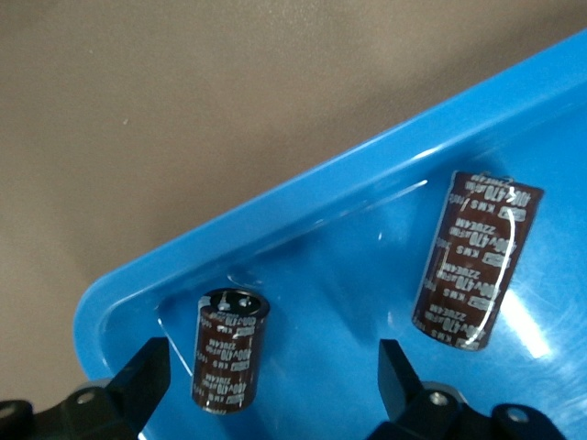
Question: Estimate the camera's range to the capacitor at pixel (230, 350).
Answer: around 14.1 centimetres

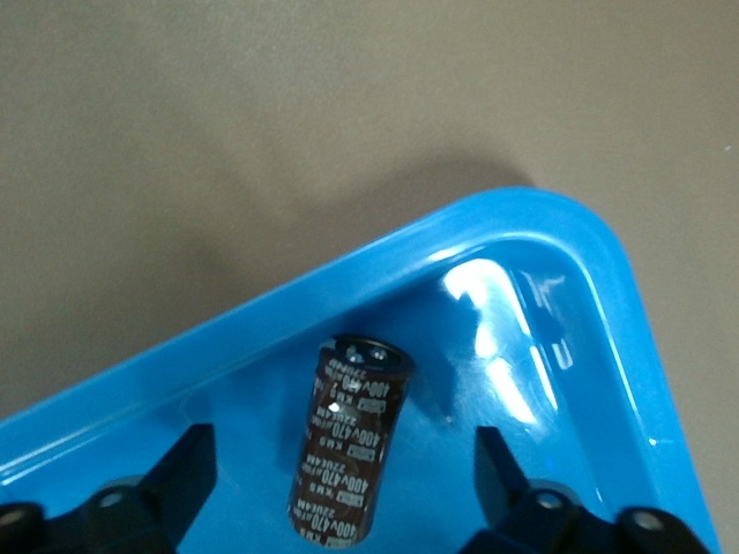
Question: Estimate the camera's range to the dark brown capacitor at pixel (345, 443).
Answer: around 13.1 centimetres

